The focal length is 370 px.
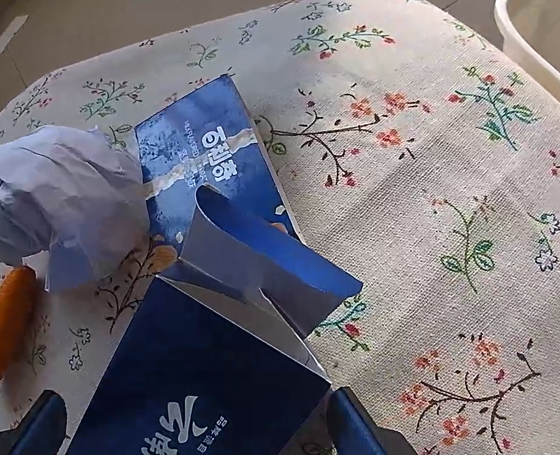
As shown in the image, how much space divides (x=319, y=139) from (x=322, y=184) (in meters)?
0.022

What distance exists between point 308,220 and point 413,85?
0.080 m

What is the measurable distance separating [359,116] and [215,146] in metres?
0.063

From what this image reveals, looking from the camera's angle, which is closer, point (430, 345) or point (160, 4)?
point (430, 345)

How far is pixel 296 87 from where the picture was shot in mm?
171

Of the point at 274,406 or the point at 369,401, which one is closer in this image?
the point at 274,406

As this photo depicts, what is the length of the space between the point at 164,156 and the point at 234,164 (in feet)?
0.116

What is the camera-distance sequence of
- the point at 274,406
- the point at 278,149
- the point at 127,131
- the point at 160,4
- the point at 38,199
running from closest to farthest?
the point at 274,406
the point at 38,199
the point at 278,149
the point at 127,131
the point at 160,4

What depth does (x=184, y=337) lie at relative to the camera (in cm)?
9.0

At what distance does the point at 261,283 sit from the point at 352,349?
0.051 m

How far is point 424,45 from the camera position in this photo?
158mm

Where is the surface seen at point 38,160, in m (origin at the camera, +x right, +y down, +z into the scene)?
(-0.085, -0.028, 0.114)

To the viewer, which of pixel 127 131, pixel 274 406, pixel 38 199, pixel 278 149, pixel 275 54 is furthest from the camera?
pixel 127 131

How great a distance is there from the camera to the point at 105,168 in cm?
13.6

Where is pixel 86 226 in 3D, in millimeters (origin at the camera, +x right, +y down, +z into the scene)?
(-70, -2, 124)

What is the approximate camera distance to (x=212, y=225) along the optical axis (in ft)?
0.303

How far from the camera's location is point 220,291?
0.318 feet

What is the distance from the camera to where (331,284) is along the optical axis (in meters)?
0.093

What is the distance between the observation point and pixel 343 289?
9.4cm

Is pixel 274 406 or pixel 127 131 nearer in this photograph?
pixel 274 406

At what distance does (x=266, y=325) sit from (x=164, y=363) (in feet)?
0.096

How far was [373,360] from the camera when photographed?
0.121 meters

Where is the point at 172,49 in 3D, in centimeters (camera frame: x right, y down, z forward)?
(-7.0, -13.2, 24.1)
